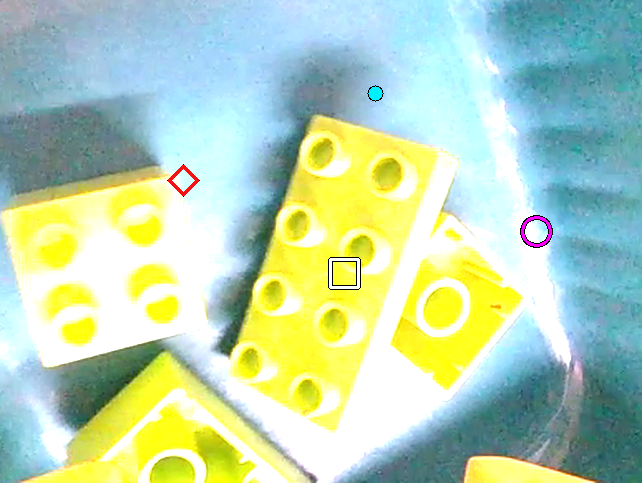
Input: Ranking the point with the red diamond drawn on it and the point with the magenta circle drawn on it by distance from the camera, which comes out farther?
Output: the point with the magenta circle drawn on it
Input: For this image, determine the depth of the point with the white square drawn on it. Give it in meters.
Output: 0.135 m
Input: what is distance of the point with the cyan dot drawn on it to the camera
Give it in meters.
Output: 0.152 m
